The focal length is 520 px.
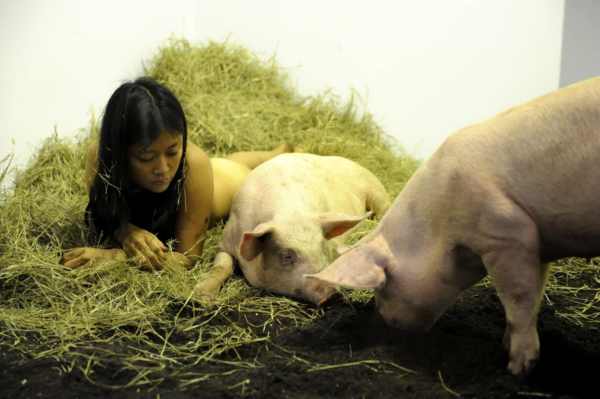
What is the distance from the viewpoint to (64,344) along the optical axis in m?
2.41

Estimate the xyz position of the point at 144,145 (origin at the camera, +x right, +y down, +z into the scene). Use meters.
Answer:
(-0.93, -0.32, 3.12)

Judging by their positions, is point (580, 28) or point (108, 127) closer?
point (108, 127)

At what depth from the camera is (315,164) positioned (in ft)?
14.4

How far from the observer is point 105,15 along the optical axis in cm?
493

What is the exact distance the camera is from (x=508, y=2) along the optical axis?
531 centimetres

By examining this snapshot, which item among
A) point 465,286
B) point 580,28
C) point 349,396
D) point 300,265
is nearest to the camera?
point 349,396

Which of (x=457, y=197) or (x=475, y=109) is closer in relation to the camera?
(x=457, y=197)

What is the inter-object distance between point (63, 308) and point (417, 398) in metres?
1.95

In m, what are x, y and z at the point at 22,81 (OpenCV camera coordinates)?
(-2.21, -0.95, 4.15)

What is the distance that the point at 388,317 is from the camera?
2.61 meters

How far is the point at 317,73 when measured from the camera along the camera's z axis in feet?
20.1

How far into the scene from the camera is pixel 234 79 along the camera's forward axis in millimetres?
6078

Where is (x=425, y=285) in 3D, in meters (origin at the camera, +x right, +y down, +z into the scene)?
(0.59, 0.40, 2.46)

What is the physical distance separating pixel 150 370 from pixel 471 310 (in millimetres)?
1815

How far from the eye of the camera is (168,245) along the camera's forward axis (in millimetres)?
3645

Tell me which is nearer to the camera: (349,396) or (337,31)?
(349,396)

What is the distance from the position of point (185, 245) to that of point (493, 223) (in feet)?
7.20

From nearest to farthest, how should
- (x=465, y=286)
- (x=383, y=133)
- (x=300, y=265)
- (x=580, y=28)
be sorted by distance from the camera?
(x=465, y=286) → (x=300, y=265) → (x=580, y=28) → (x=383, y=133)

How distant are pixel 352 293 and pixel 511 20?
367 cm

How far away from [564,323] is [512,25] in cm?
355

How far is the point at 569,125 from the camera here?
2.23m

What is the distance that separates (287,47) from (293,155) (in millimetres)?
2222
